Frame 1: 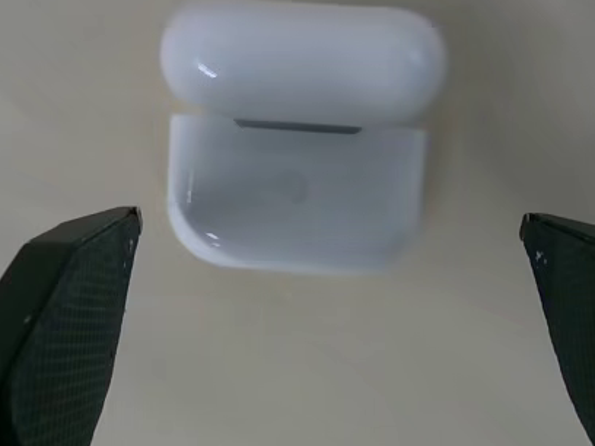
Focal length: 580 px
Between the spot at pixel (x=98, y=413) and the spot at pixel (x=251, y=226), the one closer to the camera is the spot at pixel (x=98, y=413).
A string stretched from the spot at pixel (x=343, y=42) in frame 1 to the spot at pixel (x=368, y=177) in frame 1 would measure three centimetres.
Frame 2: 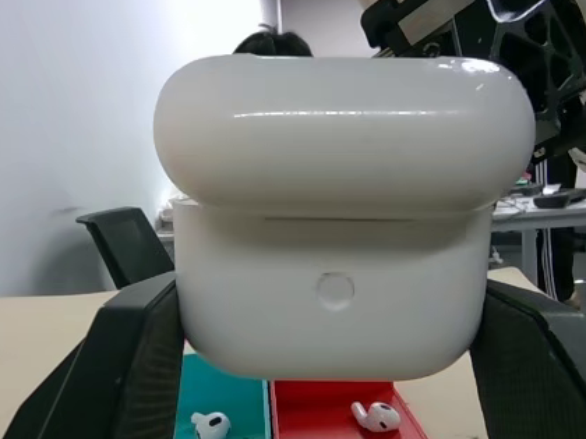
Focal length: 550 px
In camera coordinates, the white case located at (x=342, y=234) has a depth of eight centimetres.
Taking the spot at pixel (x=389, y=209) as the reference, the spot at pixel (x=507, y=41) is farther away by nine centimetres.
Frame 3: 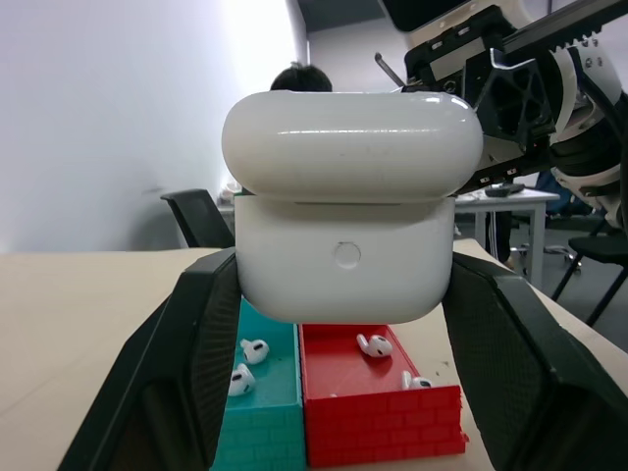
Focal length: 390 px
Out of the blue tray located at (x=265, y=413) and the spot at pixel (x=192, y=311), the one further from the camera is the blue tray located at (x=265, y=413).
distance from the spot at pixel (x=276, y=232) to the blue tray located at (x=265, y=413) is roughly thirteen centimetres
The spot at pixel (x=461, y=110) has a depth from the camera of seven centimetres.
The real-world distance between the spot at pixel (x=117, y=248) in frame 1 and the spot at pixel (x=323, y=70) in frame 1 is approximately four centimetres.
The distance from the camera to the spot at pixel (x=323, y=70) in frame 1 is nine centimetres.
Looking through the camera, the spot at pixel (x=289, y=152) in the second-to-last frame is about seven centimetres away.
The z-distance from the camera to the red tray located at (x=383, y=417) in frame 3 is nineteen centimetres.
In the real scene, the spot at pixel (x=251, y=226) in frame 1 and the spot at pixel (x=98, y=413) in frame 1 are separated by four centimetres, point to point.
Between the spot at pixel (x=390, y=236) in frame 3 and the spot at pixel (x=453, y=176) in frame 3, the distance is two centimetres.
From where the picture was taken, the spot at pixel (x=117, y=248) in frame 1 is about nine centimetres away.
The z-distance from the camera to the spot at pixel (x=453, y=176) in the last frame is seven centimetres.
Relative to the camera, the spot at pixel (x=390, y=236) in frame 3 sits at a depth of eight centimetres.
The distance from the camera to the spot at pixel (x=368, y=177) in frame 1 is eleven centimetres.
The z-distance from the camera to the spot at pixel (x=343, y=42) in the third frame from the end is nine centimetres.
